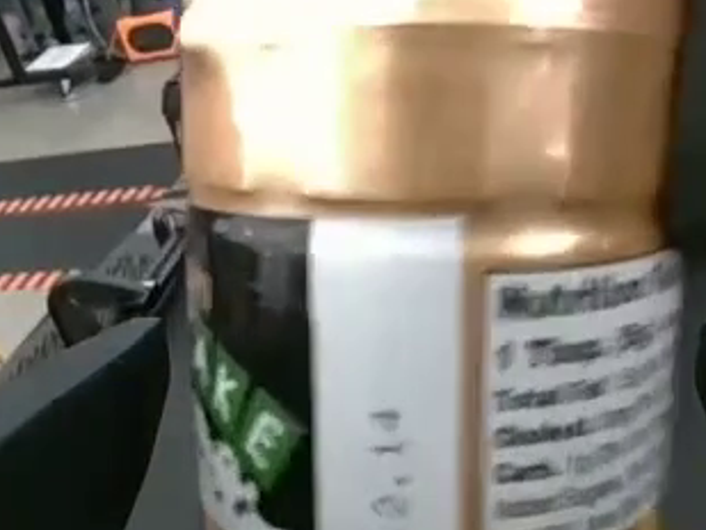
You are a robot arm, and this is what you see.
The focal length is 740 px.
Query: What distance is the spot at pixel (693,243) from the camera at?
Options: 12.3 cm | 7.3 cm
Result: 7.3 cm
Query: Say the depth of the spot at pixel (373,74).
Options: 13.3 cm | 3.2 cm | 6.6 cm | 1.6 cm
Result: 6.6 cm
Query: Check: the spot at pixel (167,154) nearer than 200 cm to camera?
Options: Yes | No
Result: No
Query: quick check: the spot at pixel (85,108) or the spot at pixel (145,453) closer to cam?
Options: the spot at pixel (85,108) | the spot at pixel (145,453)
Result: the spot at pixel (145,453)
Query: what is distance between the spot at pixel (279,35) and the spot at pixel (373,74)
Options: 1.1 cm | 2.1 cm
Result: 1.1 cm
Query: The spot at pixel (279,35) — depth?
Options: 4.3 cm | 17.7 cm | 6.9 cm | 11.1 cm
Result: 6.9 cm
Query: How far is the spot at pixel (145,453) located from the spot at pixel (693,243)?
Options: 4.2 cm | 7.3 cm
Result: 7.3 cm
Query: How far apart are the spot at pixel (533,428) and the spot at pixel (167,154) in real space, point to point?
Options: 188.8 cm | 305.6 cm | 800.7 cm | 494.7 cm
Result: 305.6 cm
